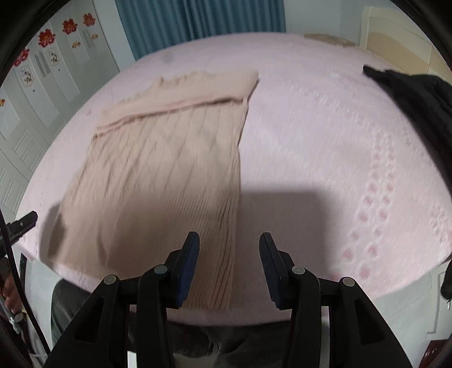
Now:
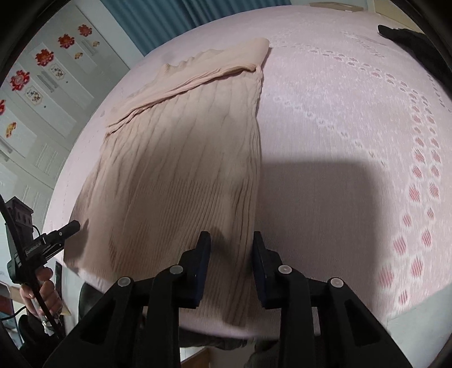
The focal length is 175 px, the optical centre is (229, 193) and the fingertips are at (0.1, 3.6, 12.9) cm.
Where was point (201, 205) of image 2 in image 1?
[189, 214]
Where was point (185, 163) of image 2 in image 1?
[176, 177]
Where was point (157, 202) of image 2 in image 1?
[151, 208]
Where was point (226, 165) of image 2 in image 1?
[212, 184]
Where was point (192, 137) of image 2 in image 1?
[183, 155]
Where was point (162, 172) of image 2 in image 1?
[154, 182]
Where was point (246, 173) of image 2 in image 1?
[228, 193]
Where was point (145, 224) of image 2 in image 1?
[138, 226]
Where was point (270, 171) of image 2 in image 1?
[247, 194]
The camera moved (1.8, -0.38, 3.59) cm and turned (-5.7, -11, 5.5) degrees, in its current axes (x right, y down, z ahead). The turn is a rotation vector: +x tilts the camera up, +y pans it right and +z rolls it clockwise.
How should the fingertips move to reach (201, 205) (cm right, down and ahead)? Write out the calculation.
In image 1: (189, 214)
Lens distortion: small
Without the rotation = (189, 214) rotated by (5.7, 11, -5.5) degrees = (225, 198)
Shift in x = 225 - 201 = 24 px
Pixels from centre = 225 - 229 = -4 px
Depth = (focal length × move right - pixels from centre × move ahead) / shift = (175 × 1.8 - (-4) × 3.59) / 24 = (315 - (-14.36)) / 24 = 329.36 / 24 = 13.7 cm
Right of the camera = (x - centre x) × depth / focal length = (201 - 229) × 13.7 / 175 = -2.2 cm
Down from the camera = (y - centre y) × depth / focal length = (205 - 193) × 13.7 / 175 = 0.9 cm
Offset = (right, down, depth) - fingertips = (-2.2, 0.9, 13.7) - (0.1, 3.6, 12.9) = (-2.3, -2.7, 0.8) cm
Between the fingers? no
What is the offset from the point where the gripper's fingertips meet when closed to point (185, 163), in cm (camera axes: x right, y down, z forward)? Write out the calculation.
In image 1: (176, 177)
Lens distortion: small
Without the rotation = (176, 177) rotated by (5.7, 11, -5.5) degrees = (209, 164)
Shift in x = 209 - 185 = 24 px
Pixels from centre = 209 - 229 = -20 px
Depth = (focal length × move right - pixels from centre × move ahead) / shift = (175 × 1.8 - (-20) × 3.59) / 24 = (315 - (-71.8)) / 24 = 386.8 / 24 = 16.1 cm
Right of the camera = (x - centre x) × depth / focal length = (185 - 229) × 16.1 / 175 = -4.0 cm
Down from the camera = (y - centre y) × depth / focal length = (163 - 193) × 16.1 / 175 = -2.8 cm
Offset = (right, down, depth) - fingertips = (-4.0, -2.8, 16.1) - (0.1, 3.6, 12.9) = (-4.1, -6.4, 3.2) cm
Between the fingers? no
